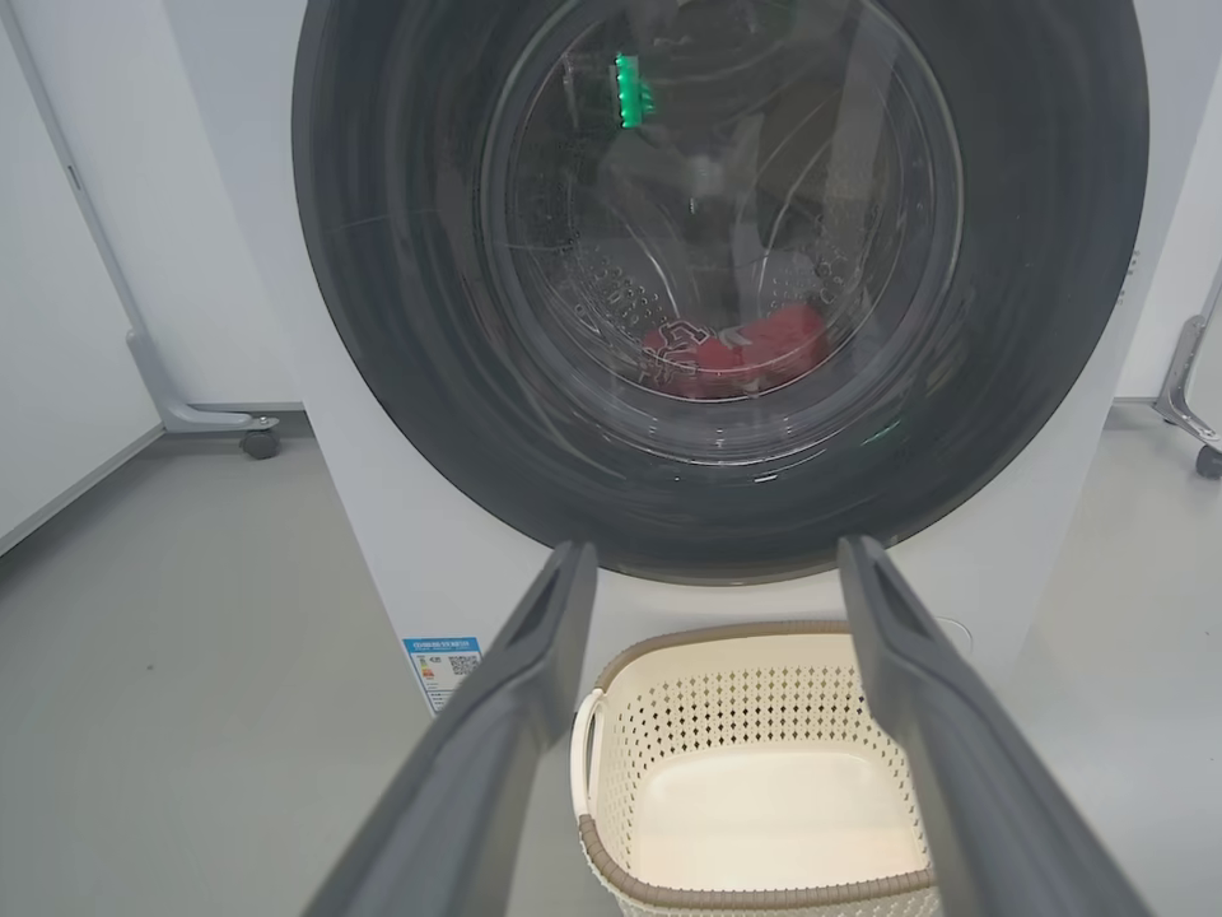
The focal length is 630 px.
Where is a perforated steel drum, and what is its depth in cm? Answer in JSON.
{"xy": [605, 280], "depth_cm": 45.7}
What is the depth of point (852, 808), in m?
0.52
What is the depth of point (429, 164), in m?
0.34
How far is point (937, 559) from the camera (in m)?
0.51
